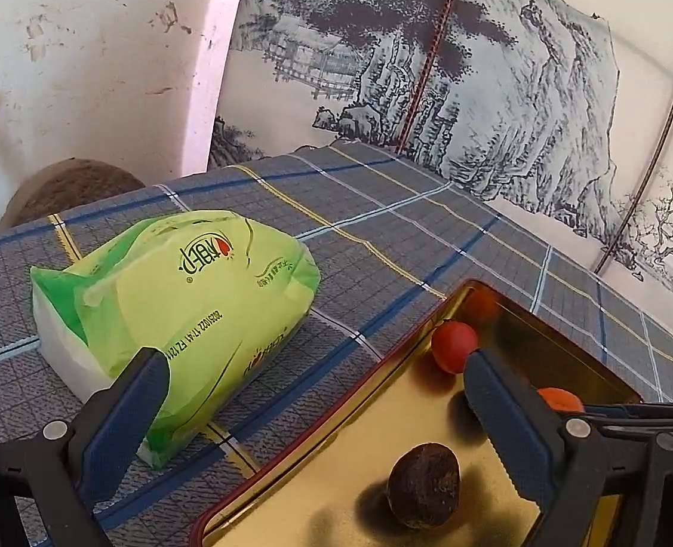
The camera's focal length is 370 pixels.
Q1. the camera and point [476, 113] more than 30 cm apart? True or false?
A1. True

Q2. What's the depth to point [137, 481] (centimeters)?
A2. 12.1 cm

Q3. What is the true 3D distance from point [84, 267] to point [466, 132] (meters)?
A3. 0.681 m

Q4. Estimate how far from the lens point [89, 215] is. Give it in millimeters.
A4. 247 mm

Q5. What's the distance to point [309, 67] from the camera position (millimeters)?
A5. 711 mm

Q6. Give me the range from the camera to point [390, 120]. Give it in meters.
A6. 0.699 m

